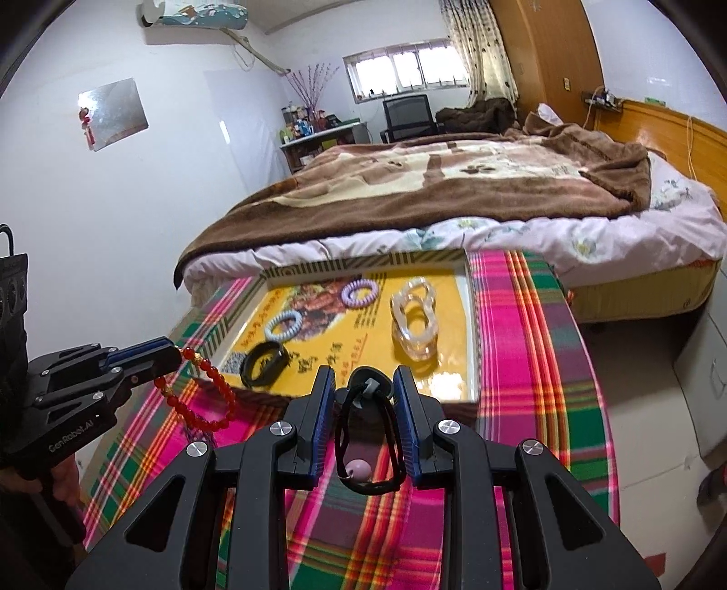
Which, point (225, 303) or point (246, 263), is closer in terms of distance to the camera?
point (225, 303)

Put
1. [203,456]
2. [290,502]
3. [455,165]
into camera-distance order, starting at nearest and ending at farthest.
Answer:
[203,456] → [290,502] → [455,165]

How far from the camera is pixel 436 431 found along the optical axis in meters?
0.07

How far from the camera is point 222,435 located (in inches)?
9.87

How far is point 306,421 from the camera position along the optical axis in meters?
0.08

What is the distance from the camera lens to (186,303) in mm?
1405

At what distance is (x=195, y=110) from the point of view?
127.8 centimetres

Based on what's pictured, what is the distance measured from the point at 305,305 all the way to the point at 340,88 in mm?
2738

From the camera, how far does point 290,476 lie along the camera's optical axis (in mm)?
64

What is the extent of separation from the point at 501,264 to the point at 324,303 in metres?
0.26

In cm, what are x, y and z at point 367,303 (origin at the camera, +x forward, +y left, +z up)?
(35.2, -0.8, 0.2)

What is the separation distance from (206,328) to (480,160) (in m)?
1.16

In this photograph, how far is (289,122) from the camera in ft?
7.49

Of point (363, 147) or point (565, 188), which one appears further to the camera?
point (363, 147)

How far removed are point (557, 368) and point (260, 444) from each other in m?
0.26

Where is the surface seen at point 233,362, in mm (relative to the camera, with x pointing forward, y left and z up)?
(336, 168, -76)

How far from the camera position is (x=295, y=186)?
1043mm

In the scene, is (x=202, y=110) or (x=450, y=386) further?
(x=202, y=110)

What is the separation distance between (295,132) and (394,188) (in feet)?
6.57

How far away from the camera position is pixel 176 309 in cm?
132.7

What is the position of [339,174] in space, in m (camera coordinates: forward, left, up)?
(1.097, 0.094, 0.553)

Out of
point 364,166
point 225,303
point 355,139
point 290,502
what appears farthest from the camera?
point 355,139

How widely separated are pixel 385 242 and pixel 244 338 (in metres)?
0.36
